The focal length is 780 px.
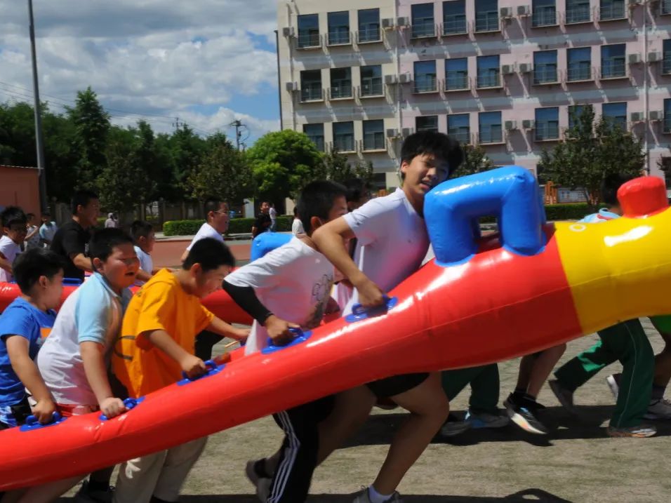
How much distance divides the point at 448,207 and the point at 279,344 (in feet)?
3.34

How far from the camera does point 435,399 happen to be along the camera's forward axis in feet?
12.3

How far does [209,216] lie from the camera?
7364 millimetres

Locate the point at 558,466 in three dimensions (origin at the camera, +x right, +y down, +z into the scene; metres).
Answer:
(1.33, 1.29, 4.66)

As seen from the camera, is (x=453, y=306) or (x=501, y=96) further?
(x=501, y=96)

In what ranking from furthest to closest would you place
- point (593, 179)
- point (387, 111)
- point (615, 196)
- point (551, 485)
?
point (387, 111), point (593, 179), point (615, 196), point (551, 485)

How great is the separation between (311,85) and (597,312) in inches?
1799

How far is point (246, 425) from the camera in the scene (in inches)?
229

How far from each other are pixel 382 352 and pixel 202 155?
175 feet

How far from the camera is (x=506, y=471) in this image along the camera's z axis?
463 cm

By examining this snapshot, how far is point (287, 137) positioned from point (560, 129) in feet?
52.3

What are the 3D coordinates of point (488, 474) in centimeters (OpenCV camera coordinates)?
(90, 132, 459)

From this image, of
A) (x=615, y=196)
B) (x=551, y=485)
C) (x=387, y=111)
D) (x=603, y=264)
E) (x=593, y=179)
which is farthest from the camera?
(x=387, y=111)

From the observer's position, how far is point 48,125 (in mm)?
51258

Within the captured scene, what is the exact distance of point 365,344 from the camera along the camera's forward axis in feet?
11.5

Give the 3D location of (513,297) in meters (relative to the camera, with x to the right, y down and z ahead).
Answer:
(0.77, 0.20, 3.39)

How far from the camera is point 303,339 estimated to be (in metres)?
3.64

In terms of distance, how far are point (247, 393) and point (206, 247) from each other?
2.52ft

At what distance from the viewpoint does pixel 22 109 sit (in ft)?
168

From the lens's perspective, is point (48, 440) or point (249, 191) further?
point (249, 191)

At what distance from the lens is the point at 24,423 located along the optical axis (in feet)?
12.7

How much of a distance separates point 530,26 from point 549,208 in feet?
35.8

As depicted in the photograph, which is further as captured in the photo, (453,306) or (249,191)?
(249,191)
